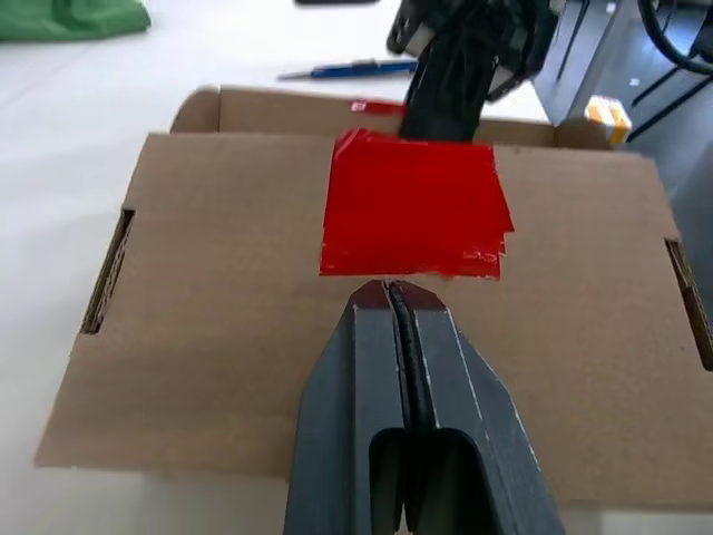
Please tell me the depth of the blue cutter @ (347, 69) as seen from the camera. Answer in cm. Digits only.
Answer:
36.9
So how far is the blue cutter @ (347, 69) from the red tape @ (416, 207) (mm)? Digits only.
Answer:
289
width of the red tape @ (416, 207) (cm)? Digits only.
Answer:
5.2
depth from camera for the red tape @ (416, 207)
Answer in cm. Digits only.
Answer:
12.3
